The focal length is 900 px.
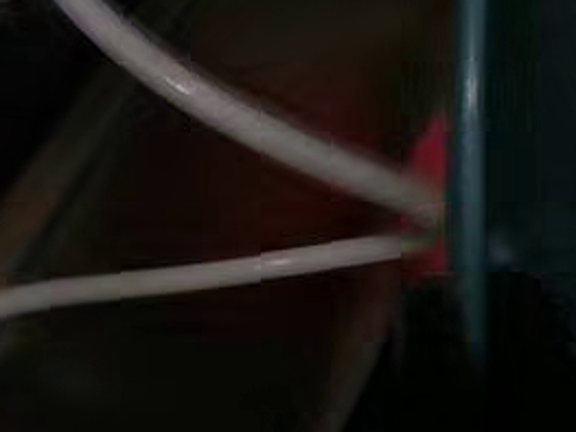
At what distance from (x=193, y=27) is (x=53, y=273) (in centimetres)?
12.8

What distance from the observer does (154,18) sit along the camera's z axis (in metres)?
0.40

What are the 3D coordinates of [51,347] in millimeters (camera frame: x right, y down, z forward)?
(-88, 49, 353)

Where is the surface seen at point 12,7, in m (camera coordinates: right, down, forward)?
(-0.128, -0.099, 0.433)

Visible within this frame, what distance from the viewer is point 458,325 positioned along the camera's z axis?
0.278ft

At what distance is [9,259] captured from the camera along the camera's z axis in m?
0.35

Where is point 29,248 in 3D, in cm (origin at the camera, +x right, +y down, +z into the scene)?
(-9.6, 1.2, 35.2)

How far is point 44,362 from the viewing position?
1.149 feet

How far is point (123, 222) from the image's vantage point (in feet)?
1.24

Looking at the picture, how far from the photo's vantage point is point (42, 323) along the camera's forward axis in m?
0.35

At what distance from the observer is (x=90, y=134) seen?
1.241 ft

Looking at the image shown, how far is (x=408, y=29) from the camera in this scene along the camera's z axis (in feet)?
1.70

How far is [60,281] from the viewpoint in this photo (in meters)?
0.34
